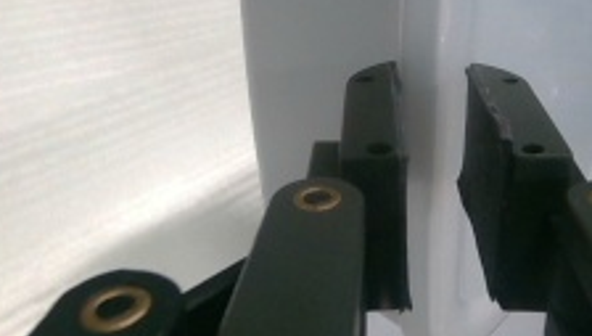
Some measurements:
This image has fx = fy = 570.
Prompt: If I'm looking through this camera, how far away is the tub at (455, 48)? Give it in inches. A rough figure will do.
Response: 4 in.

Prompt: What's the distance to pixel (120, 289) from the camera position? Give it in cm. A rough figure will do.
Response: 7 cm.

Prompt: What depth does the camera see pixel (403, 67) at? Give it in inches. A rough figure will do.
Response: 5 in.

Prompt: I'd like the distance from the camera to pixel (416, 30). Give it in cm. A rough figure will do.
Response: 11 cm.

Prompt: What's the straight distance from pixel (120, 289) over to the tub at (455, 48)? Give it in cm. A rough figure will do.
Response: 8 cm.

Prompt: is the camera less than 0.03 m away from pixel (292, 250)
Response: No.

